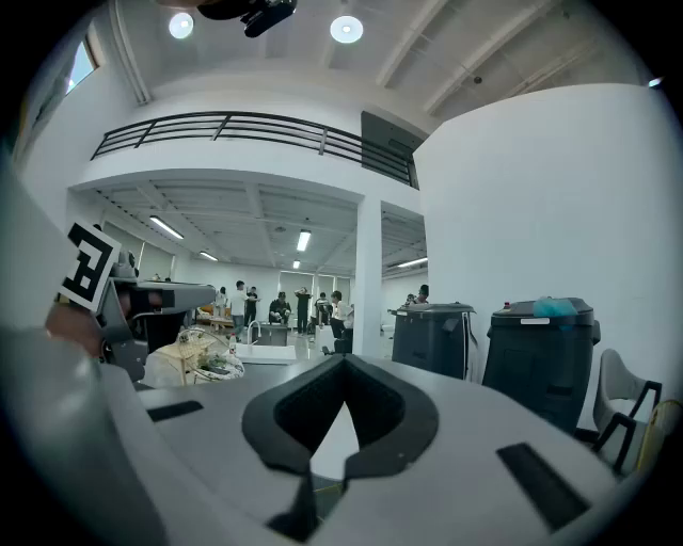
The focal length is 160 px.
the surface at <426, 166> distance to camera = 211cm
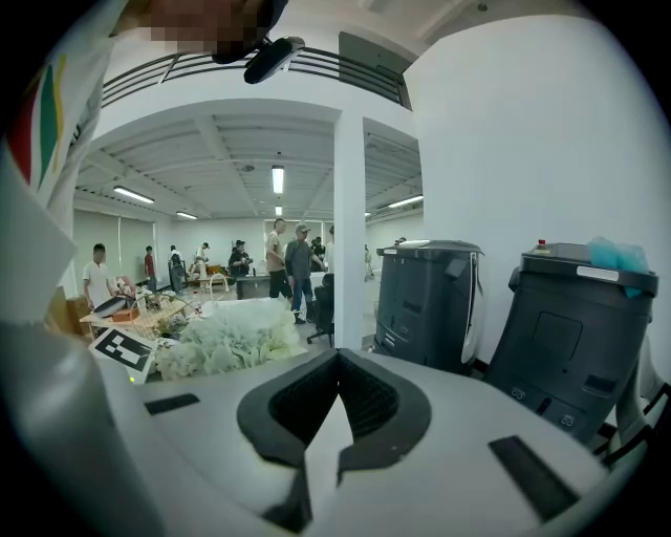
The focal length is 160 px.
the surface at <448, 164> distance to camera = 121cm
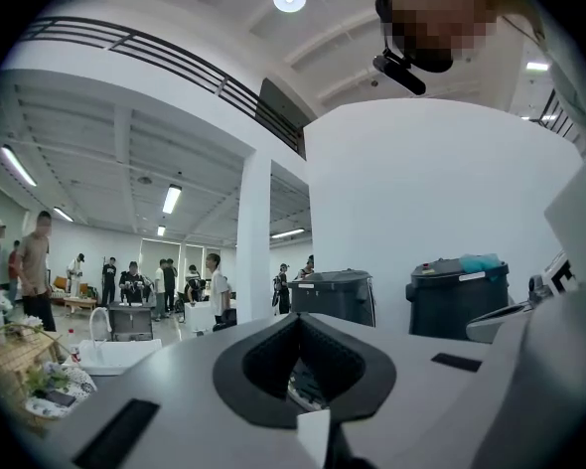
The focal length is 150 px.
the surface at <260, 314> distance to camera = 113cm
